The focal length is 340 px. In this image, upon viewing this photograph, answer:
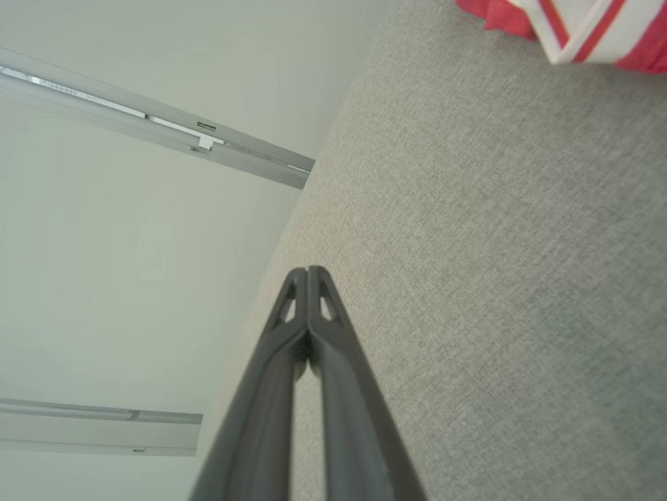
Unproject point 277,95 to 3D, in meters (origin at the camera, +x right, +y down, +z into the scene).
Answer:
(-0.104, -0.293, 0.637)

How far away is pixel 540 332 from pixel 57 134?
2.474ft

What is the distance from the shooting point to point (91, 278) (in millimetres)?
746

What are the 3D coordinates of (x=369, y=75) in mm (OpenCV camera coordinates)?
(34, -164, 323)

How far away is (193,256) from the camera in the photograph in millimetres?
788

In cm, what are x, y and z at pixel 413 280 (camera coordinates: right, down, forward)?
(4.4, 1.7, 19.4)

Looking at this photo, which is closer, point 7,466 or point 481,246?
point 481,246

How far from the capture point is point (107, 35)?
1.650ft

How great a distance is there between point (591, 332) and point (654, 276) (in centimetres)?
2.5

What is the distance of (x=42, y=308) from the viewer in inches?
29.68

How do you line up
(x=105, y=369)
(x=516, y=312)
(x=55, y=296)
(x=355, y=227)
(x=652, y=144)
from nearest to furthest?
(x=652, y=144) → (x=516, y=312) → (x=355, y=227) → (x=55, y=296) → (x=105, y=369)

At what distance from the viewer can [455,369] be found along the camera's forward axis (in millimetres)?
161

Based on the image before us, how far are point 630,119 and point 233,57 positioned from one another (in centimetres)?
60.5

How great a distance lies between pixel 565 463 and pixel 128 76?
711 millimetres

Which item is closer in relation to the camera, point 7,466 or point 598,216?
point 598,216

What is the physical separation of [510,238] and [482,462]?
9.2 cm

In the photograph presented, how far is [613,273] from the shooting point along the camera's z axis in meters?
0.119

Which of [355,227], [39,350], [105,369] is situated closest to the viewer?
[355,227]

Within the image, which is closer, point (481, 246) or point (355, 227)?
point (481, 246)

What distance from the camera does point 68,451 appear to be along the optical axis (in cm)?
94.0

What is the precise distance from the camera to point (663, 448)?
0.100m

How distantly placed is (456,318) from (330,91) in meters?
0.599

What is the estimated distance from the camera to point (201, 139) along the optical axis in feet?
2.100
